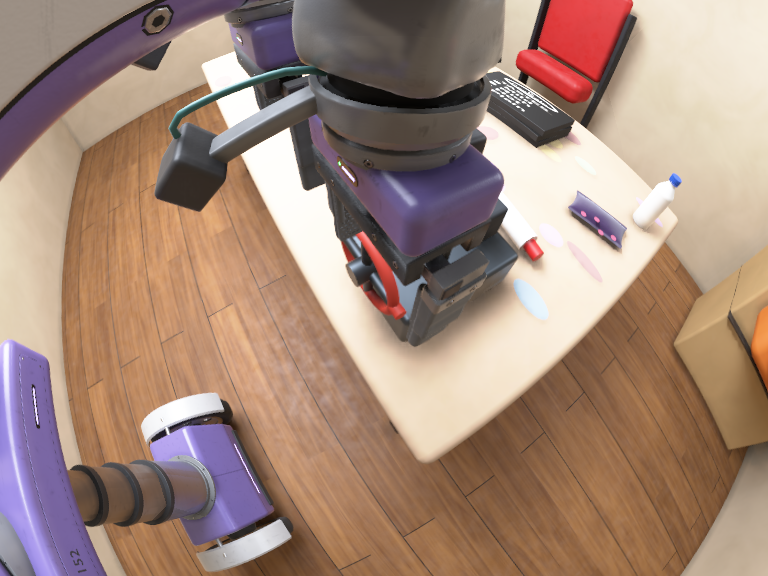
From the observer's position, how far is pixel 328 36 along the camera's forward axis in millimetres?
74

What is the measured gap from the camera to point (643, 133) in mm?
1445

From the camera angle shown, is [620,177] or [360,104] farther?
[620,177]

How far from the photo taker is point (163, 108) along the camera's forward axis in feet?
7.333

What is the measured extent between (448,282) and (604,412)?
1520mm

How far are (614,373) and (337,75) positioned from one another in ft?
5.512

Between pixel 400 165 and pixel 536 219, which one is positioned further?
pixel 536 219

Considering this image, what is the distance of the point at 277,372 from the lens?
3.990 ft

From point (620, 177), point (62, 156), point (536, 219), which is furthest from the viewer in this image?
point (62, 156)

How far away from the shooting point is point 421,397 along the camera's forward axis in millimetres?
486

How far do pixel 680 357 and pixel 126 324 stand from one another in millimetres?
3022

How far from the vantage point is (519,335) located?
0.539 meters

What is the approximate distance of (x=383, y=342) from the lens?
52.7 centimetres

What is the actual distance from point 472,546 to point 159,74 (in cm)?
403.1

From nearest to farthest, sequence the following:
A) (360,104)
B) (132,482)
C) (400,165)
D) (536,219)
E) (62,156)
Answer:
(360,104), (400,165), (132,482), (536,219), (62,156)

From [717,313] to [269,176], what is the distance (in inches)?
80.82

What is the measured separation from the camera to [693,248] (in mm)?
1448

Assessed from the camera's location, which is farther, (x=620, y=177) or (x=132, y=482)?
(x=620, y=177)

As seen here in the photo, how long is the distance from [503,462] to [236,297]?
1340 millimetres

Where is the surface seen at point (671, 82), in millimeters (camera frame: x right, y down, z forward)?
(1707, -1220, 1069)

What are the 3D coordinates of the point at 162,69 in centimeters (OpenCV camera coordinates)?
(-208.0, -205.2, 201.0)

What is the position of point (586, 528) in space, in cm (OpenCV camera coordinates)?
(86.5, 102.7, 90.4)

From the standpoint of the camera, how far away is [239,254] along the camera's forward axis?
1.471 m
